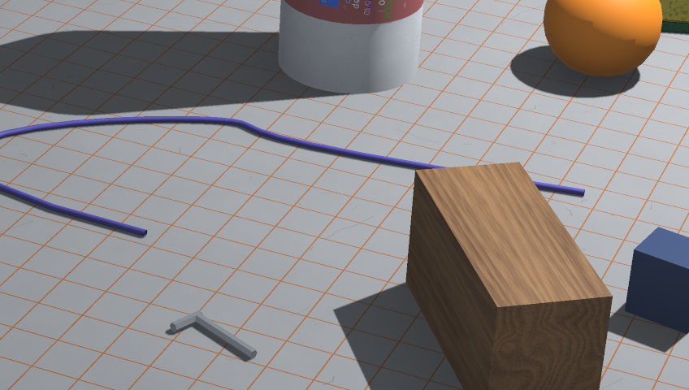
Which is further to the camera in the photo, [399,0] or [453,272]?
[399,0]

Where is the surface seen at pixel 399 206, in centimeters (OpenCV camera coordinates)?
(2.6, 0.6, 95.0)

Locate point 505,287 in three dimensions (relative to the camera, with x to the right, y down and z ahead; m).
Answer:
(0.063, 0.036, 0.784)

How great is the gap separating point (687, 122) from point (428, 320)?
0.823 feet

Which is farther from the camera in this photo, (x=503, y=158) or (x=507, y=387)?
(x=503, y=158)

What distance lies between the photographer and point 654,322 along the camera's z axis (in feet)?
2.866

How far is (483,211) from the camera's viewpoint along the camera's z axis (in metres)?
0.835

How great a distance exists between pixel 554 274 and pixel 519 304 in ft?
0.093

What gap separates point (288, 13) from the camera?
1.052 meters

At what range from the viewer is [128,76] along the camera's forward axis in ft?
3.459

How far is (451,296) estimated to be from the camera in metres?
0.827

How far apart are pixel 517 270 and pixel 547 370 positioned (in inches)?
1.63

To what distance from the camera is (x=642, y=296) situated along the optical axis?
0.872 metres

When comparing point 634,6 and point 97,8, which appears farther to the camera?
point 97,8

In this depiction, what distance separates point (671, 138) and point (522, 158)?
0.277ft

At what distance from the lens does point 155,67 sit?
3.498 ft

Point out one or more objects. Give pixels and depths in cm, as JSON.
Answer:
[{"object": "block", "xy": [504, 282], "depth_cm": 78.7}]

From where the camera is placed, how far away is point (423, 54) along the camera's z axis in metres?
1.100
